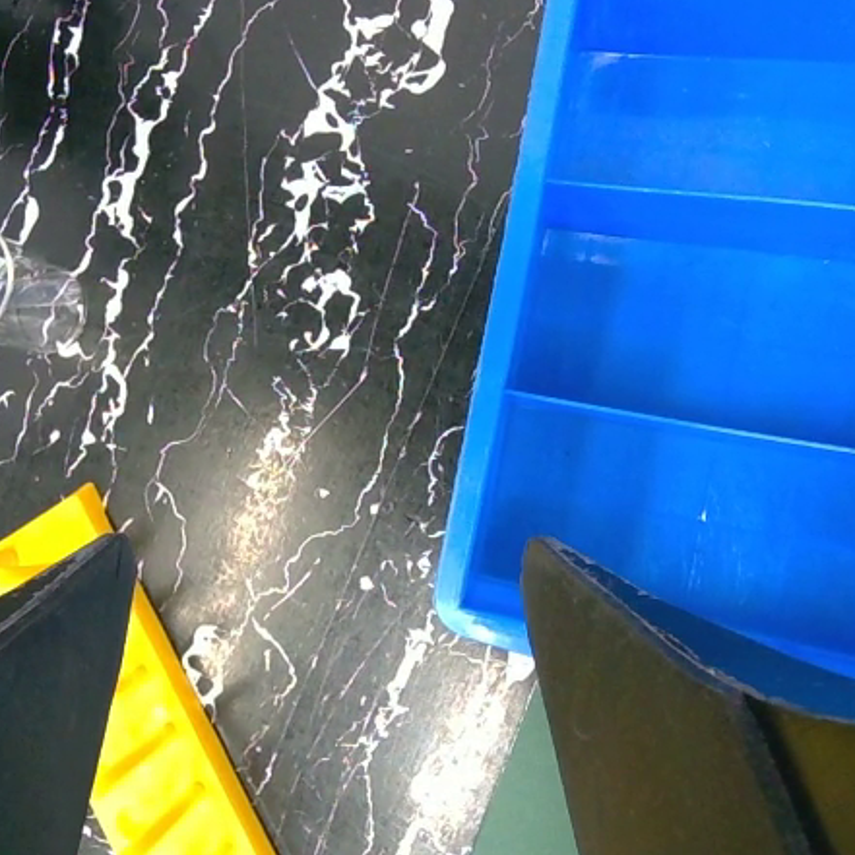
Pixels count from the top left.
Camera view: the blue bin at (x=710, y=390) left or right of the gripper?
Right.
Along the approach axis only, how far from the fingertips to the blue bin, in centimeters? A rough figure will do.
Around 15 cm.
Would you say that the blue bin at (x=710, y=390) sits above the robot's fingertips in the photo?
Yes.
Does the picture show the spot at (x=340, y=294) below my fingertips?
No.
